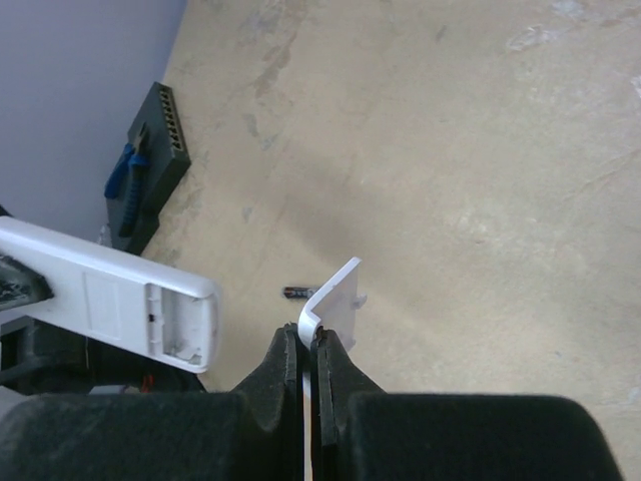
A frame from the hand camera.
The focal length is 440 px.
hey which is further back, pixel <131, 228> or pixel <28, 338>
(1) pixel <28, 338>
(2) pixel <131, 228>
(2) pixel <131, 228>
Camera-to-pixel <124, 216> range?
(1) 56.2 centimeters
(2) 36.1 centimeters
(1) 56.2 centimeters
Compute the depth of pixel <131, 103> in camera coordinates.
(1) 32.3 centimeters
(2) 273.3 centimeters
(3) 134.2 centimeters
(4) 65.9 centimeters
(4) 65.9 centimeters
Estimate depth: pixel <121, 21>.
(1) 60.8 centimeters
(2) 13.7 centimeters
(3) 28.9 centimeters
(1) 60.8 centimeters
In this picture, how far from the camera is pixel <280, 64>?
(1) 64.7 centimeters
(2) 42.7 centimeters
(2) 42.7 centimeters
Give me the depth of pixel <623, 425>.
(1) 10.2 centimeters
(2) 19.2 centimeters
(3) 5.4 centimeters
(2) 19.2 centimeters
